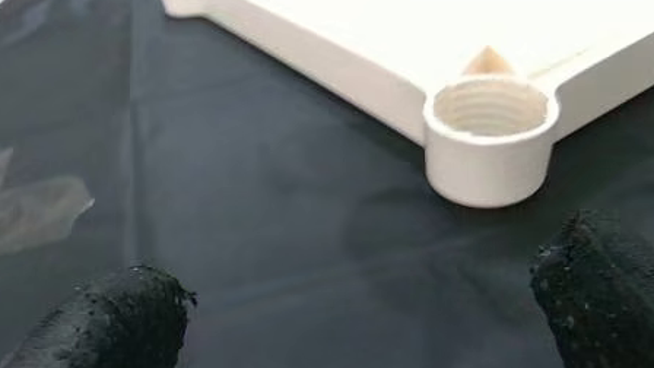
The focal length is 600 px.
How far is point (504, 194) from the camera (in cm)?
24.3
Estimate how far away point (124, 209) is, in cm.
29.1
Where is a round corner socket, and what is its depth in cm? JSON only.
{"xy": [489, 123], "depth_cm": 26.8}
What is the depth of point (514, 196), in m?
0.245
